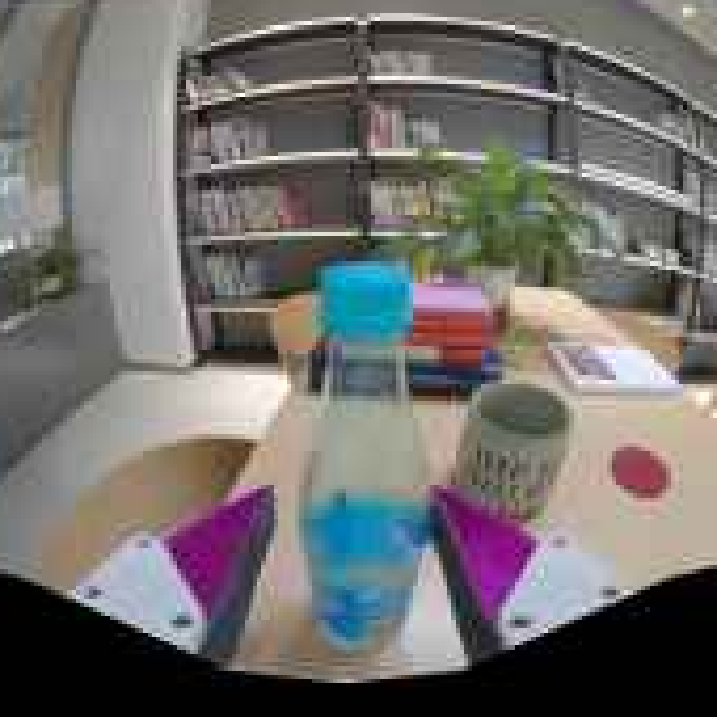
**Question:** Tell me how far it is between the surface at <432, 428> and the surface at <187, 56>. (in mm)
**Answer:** 2386 mm

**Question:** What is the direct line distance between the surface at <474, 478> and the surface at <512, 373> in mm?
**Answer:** 302 mm

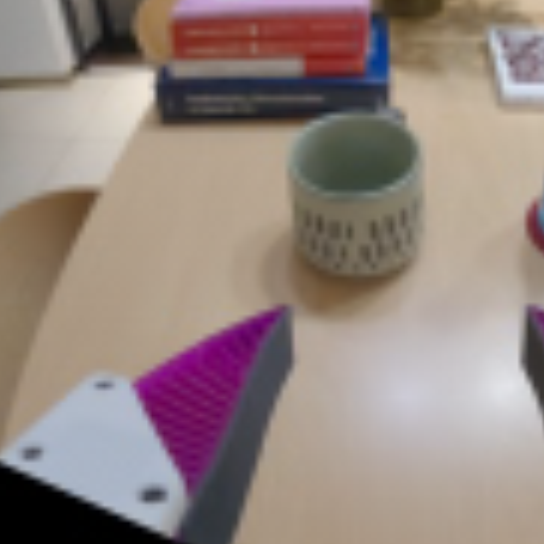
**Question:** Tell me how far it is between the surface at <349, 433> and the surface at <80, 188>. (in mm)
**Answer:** 402 mm

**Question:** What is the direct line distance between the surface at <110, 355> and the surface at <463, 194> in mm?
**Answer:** 325 mm

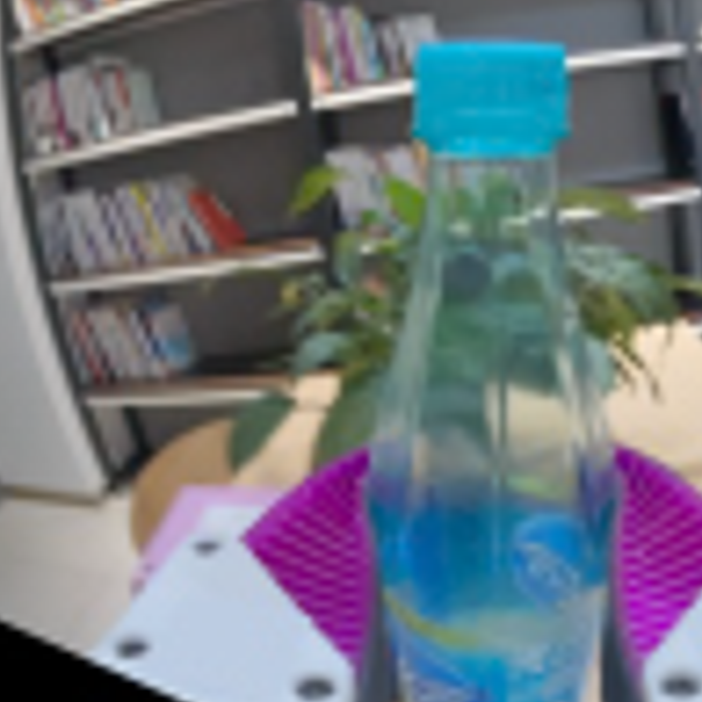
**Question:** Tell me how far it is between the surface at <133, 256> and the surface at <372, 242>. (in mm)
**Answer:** 1632 mm

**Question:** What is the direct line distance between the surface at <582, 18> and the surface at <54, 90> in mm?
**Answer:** 1793 mm

